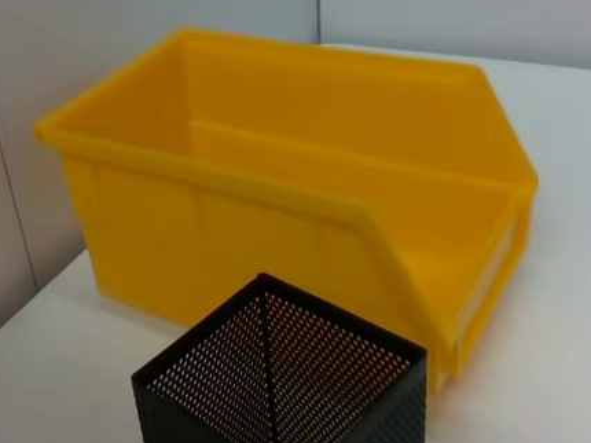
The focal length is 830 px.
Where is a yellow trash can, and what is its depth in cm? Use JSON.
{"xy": [360, 178], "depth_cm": 48.2}
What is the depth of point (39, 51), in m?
0.485
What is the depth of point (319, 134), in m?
0.487
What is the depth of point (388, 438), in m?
0.271
